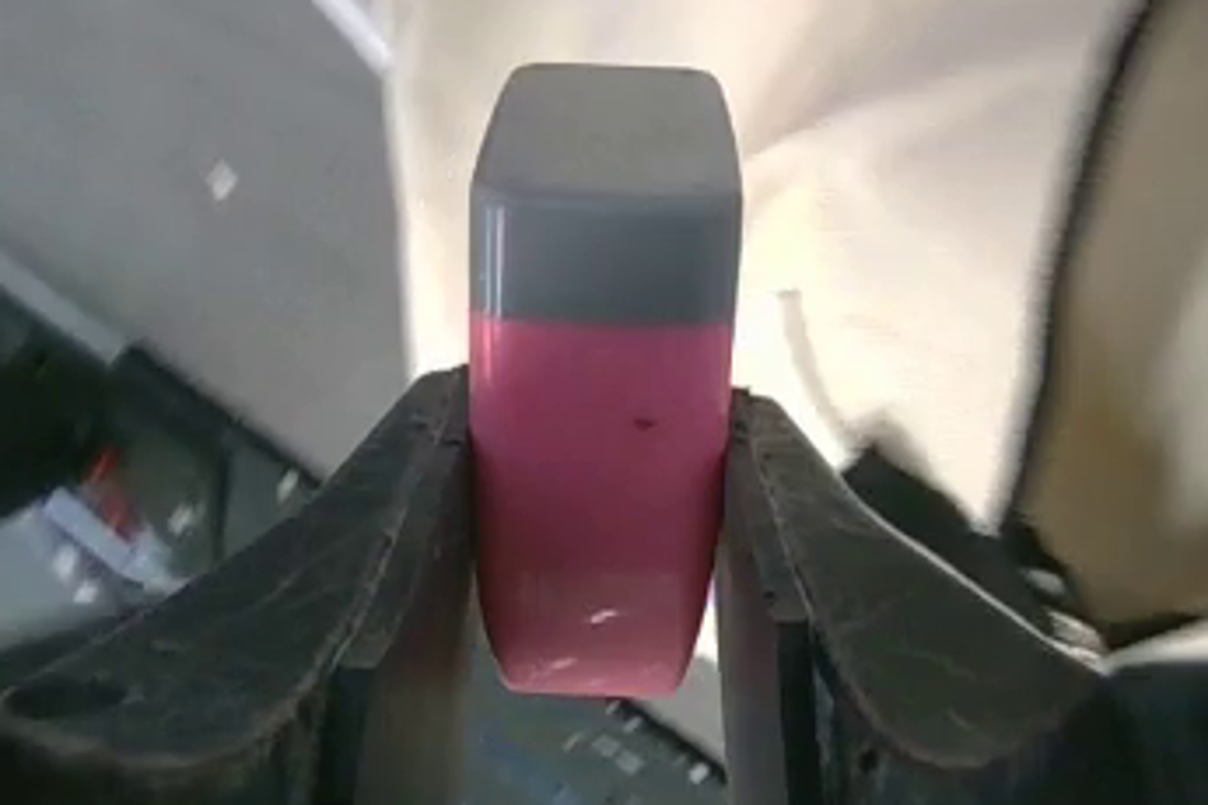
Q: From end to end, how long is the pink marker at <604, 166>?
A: It measures roughly 56 mm.
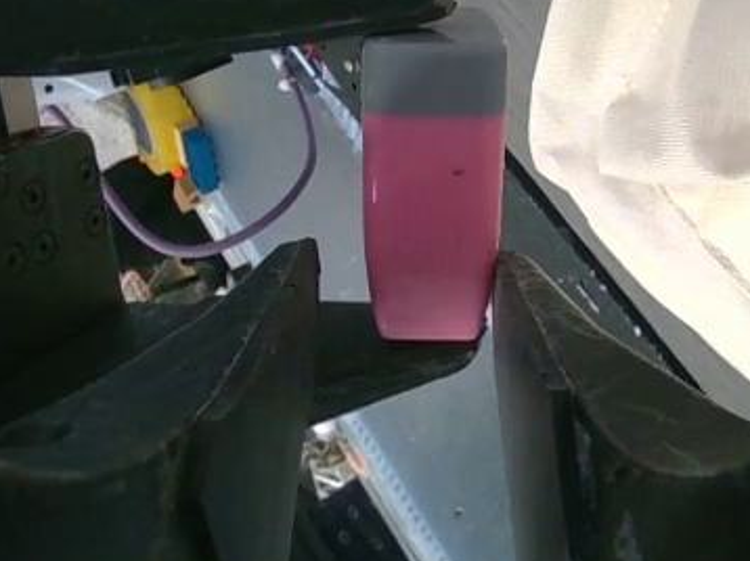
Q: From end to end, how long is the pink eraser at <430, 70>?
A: It measures roughly 49 mm.
